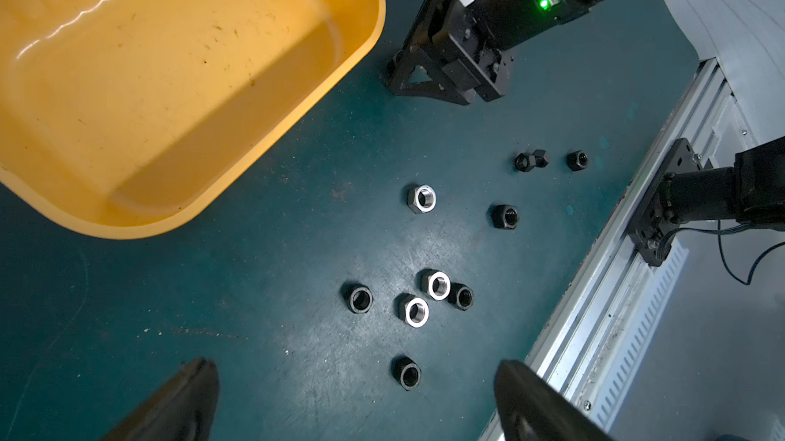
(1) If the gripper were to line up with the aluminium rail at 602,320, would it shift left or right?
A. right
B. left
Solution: A
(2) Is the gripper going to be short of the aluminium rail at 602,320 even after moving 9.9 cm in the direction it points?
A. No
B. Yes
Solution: B
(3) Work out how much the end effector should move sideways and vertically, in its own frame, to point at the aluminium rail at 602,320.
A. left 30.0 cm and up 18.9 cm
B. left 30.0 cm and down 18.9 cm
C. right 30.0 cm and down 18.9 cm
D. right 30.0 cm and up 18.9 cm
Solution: C
